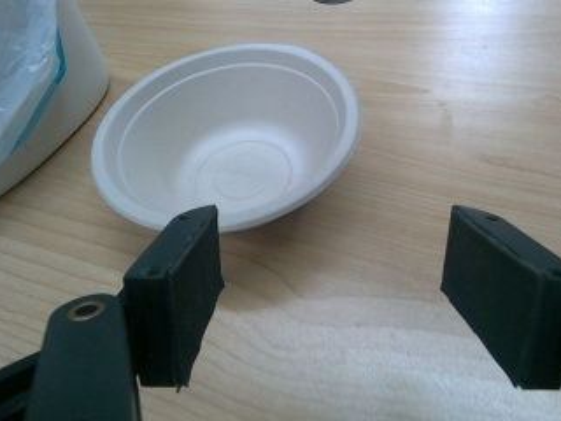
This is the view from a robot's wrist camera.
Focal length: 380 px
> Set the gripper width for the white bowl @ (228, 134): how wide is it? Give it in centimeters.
13.2 cm.
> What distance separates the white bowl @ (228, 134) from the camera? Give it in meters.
0.238 m.
